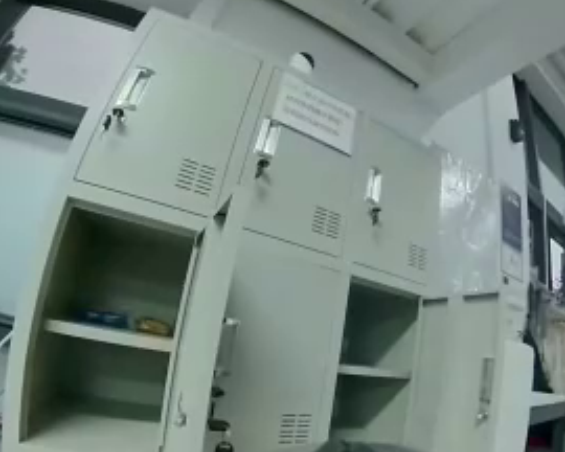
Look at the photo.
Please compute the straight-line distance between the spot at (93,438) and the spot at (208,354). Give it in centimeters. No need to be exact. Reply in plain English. The segment joining the spot at (93,438) and the spot at (208,354) has a length of 44 cm.
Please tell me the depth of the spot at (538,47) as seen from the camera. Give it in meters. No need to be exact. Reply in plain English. The spot at (538,47) sits 1.14 m from the camera.
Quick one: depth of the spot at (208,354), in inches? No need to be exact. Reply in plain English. The spot at (208,354) is at a depth of 12 in.
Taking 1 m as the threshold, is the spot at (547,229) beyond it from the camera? Yes.
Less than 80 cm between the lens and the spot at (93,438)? Yes.
